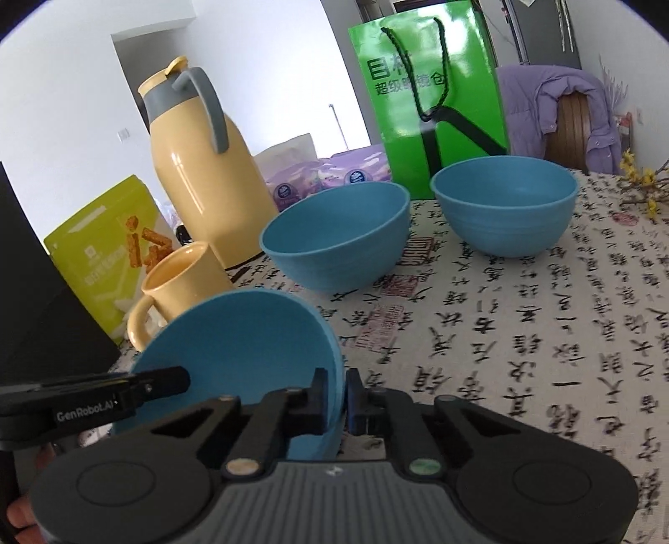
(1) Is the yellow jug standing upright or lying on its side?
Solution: Standing upright
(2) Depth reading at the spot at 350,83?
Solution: About 210.0 centimeters.
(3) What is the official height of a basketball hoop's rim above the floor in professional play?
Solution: The rim of a professional basketball hoop stands 10 feet, or about 3.05 metres, above the floor.
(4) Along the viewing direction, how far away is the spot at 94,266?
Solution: Its depth is about 34.6 centimeters.
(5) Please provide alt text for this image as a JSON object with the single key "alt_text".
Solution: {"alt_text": "A black gripper reaching towards blue bowls on a table with a calligraphy-print cloth, with a yellow jug, a mug and bags behind them."}
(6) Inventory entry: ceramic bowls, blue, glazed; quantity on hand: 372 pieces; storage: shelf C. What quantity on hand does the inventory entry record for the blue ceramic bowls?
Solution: 372 pieces
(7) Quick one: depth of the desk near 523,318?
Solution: 20.7 centimeters, roughly.
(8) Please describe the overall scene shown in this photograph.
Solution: A black gripper is in the foreground at a table covered with a cloth printed with dark calligraphy-style characters. On the table are three blue bowls, a yellow mug, a yellow jug with a grey handle, a snack pouch and a shiny green bag. Behind the table, a lilac padded garment hangs over a chair in a room with white walls.
